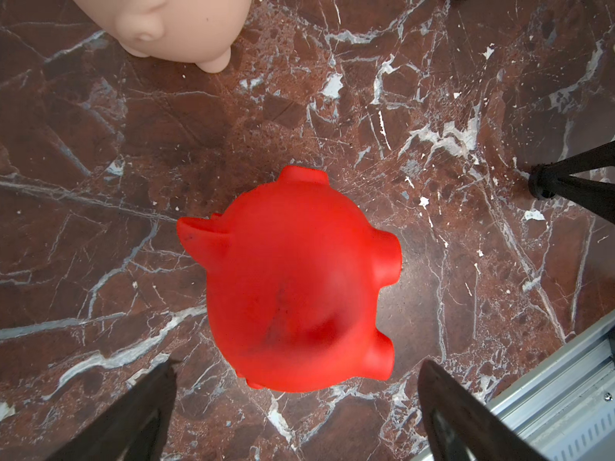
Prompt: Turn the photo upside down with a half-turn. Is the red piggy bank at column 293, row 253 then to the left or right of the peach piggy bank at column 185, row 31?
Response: left

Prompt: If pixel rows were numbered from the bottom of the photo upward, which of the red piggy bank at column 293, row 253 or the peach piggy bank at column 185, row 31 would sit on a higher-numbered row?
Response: the peach piggy bank

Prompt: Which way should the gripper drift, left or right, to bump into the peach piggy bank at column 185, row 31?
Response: left

